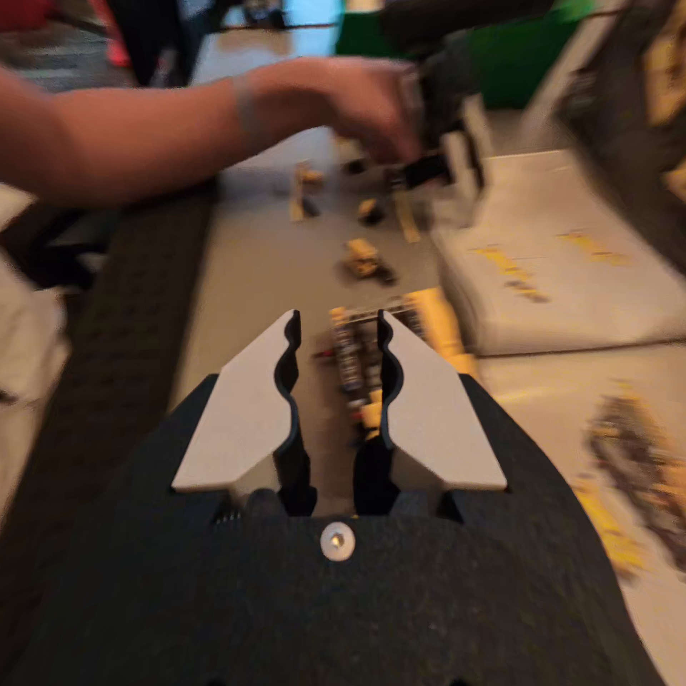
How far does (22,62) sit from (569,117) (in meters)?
3.00

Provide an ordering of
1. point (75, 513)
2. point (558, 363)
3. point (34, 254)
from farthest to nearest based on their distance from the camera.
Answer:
1. point (34, 254)
2. point (558, 363)
3. point (75, 513)

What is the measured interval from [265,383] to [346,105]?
0.28 meters

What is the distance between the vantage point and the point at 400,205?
1.133 ft

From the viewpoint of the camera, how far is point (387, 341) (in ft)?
0.39

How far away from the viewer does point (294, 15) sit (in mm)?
520

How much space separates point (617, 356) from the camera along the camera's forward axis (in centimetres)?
25.5

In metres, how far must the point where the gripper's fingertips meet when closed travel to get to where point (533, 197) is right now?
0.34

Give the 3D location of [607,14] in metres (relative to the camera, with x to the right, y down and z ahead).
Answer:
(0.453, -0.563, 0.494)

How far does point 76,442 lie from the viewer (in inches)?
8.96

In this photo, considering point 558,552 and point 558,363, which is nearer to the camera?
point 558,552

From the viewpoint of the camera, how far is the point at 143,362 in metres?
0.25

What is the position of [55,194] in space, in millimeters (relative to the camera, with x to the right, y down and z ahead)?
(-287, -149, 287)

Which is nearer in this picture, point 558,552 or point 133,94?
point 558,552

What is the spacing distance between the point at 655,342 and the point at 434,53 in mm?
315

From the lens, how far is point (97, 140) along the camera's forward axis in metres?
0.27

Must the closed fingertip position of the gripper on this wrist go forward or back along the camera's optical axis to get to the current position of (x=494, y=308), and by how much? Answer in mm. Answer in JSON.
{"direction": "forward", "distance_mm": 110}

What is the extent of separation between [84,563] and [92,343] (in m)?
0.28

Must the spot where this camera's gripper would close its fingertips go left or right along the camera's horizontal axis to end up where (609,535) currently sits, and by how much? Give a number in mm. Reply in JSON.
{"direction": "right", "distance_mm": 200}

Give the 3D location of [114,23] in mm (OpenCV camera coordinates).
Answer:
(-542, -758, 683)

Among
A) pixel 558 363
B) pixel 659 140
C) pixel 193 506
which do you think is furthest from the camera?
pixel 659 140

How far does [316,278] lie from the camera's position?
30.8 centimetres

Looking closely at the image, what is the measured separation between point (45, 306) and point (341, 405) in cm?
36.8

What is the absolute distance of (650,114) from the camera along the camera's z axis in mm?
299

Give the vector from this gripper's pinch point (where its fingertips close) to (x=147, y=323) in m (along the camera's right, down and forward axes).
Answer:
(-0.181, -0.003, 0.115)

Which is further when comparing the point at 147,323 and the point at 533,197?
the point at 533,197

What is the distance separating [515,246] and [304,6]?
617 millimetres
